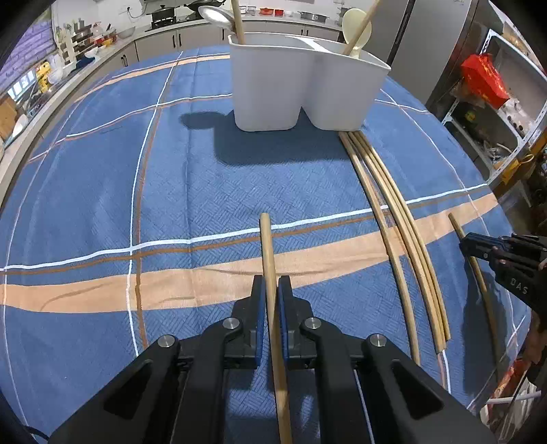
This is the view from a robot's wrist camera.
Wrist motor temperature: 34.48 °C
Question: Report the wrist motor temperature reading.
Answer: 34.48 °C

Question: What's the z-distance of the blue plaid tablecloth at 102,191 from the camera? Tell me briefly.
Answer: Looks like 14.7 centimetres.

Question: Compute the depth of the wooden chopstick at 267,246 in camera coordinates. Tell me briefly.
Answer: Around 14.0 centimetres.

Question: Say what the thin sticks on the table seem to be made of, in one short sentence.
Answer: They seem to be made of wood.

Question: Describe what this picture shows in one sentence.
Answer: Black robot grippers reach over a table with a checked cloth, where several thin wooden sticks lie near a white container holding utensils.

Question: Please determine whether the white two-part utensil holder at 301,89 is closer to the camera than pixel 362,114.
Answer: Yes.

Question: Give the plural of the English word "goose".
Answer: Geese

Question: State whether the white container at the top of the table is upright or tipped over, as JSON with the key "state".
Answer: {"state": "upright"}

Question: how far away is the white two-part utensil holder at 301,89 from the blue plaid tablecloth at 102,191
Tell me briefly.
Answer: Best guess: 20.6 centimetres.

